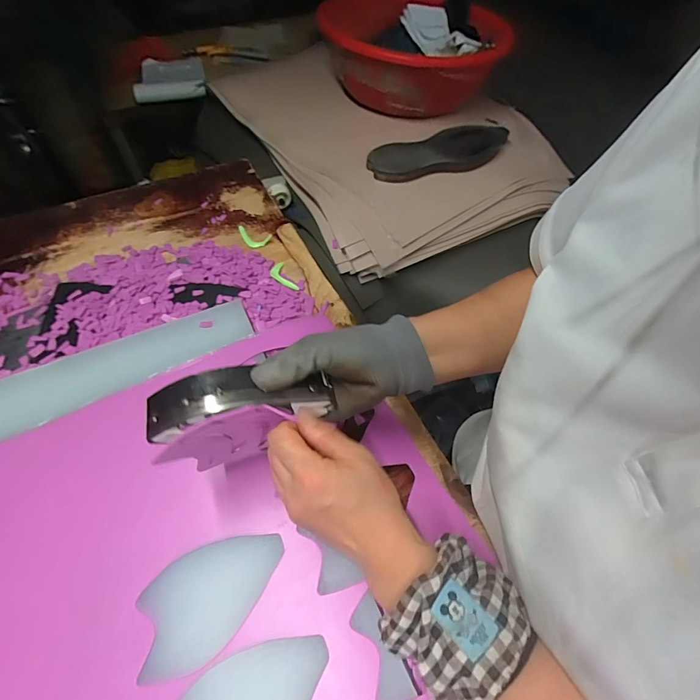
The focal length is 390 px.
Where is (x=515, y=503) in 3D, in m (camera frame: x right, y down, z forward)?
(0.103, 0.096, 0.246)

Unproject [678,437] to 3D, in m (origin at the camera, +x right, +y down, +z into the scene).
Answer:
(0.144, 0.038, 0.172)

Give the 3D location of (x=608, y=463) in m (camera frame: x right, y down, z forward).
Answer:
(0.131, 0.058, 0.199)

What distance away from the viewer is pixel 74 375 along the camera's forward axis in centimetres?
43.2

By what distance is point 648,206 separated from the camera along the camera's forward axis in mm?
202

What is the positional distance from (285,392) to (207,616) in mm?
196

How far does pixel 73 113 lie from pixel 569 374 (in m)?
1.575

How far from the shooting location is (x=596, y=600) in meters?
0.184

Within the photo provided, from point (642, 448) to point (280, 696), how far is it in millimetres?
304

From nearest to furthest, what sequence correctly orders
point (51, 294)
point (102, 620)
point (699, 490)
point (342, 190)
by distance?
1. point (699, 490)
2. point (102, 620)
3. point (51, 294)
4. point (342, 190)

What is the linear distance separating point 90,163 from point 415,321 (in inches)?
66.23

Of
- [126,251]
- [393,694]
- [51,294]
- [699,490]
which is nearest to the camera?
[699,490]

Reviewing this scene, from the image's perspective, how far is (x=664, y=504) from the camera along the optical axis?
176 mm

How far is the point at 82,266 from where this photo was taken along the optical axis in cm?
57.2

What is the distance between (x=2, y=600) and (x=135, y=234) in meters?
0.489

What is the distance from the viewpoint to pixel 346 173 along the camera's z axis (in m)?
0.731

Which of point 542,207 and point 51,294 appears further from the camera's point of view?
point 542,207

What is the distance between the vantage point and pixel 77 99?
1.145 metres

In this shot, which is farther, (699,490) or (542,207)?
(542,207)

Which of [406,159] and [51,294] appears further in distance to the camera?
[406,159]

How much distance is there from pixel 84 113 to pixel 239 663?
152.0cm

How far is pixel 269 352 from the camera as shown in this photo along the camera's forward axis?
46.6cm

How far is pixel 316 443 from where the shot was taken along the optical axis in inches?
11.06
